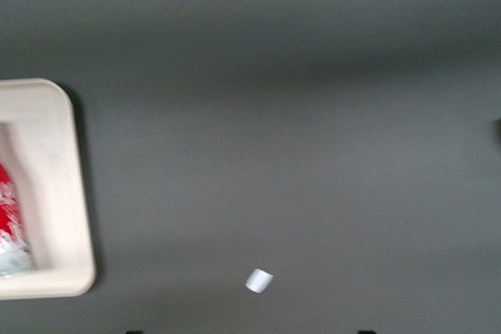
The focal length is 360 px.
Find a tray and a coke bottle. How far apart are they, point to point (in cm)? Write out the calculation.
Tray: at (27, 117), depth ~ 43.9 cm
Coke bottle: at (2, 251), depth ~ 41.1 cm
Offset across the image ~ 16.2 cm
Depth offset = 43.9 - 41.1 = 2.8 cm
Total distance = sqrt(offset across the image**2 + depth offset**2) = sqrt(16.2**2 + 2.8**2) = 16.4 cm
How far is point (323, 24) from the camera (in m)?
0.42
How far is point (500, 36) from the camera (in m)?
0.42
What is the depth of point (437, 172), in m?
0.44
